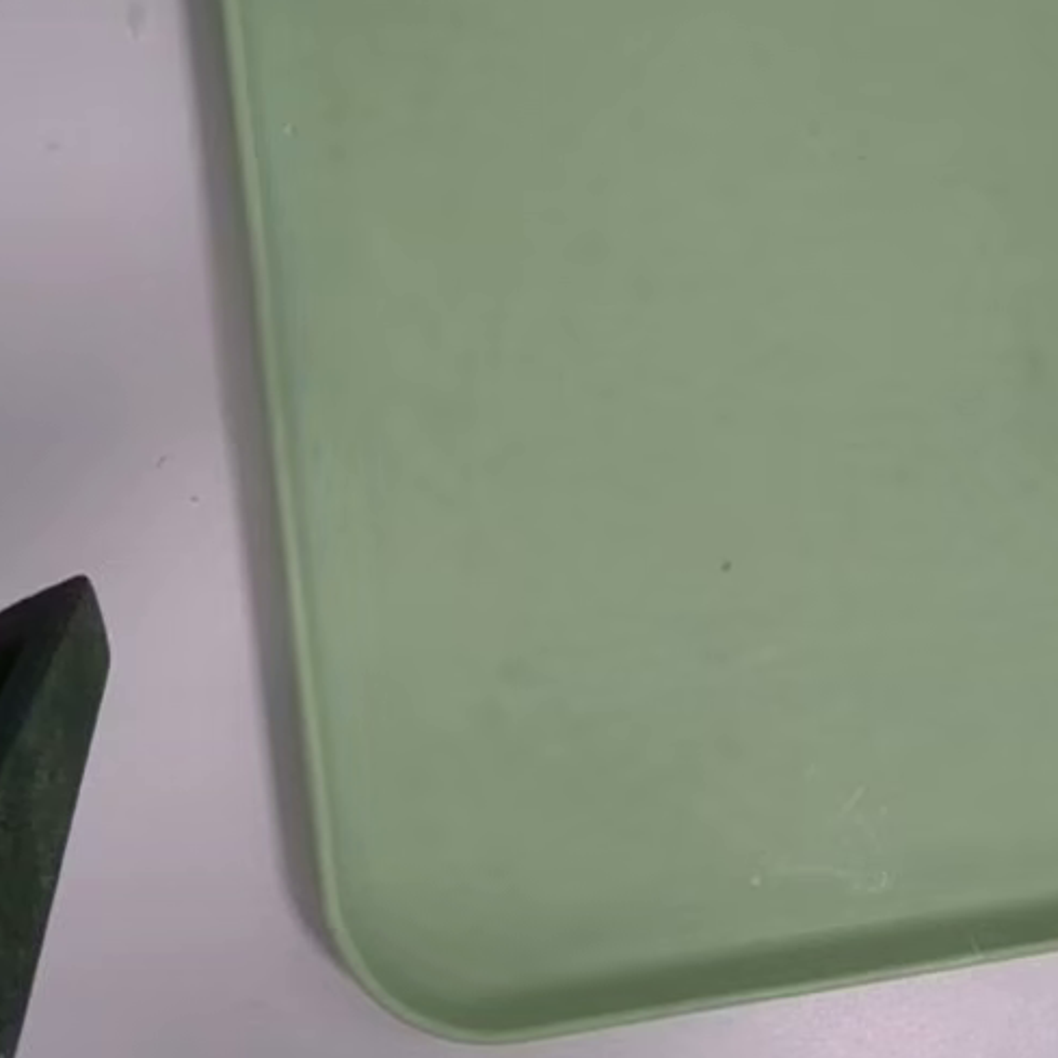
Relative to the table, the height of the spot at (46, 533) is 0.000 meters.
